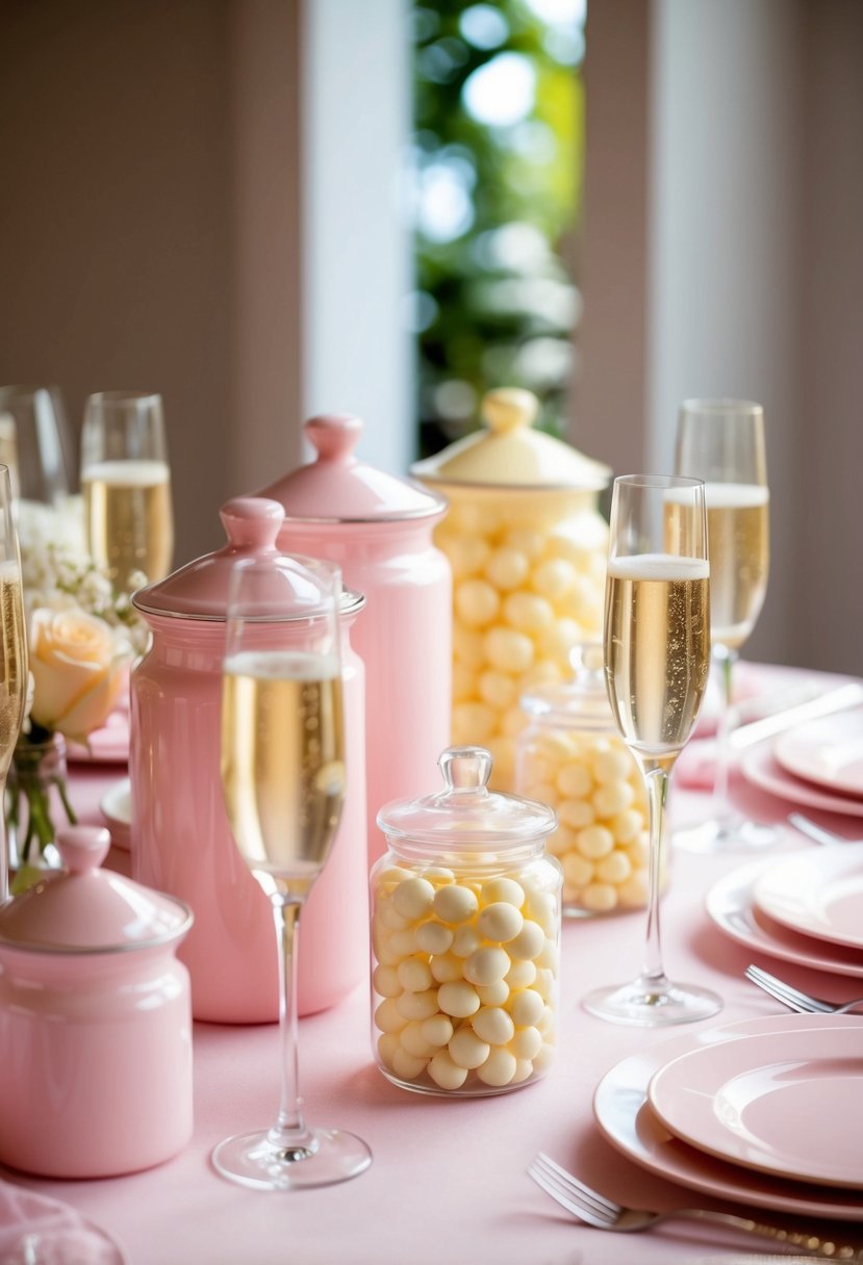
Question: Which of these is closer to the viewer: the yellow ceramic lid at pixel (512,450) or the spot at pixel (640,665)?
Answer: the spot at pixel (640,665)

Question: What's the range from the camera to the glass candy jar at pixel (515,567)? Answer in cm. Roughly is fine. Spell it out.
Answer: one hundred twenty-eight centimetres

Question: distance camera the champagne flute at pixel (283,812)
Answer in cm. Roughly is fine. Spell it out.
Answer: eighty-seven centimetres

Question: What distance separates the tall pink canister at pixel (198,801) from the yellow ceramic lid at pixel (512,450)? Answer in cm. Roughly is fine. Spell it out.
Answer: thirty-eight centimetres

